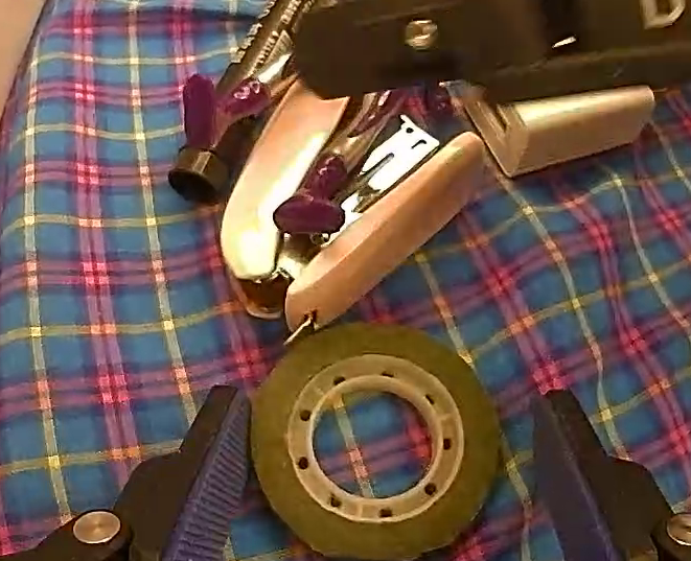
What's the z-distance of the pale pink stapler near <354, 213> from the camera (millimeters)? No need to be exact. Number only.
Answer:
130
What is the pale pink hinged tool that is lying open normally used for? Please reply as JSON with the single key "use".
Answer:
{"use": "fastening sheets of paper together"}
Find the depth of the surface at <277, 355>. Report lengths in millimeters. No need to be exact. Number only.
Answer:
141
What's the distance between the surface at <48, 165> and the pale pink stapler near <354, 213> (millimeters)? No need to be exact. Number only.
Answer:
85
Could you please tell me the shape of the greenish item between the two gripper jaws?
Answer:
It is a round ring with a hole in the middle.
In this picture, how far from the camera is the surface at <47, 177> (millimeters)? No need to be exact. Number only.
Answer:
153
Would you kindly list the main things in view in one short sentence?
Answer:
There is an open pink stapler, a roll of tape, a tool with purple tips, a black cylindrical item, another pinkish object, a black object at the top and a plaid cloth, with gripper jaws at the bottom.
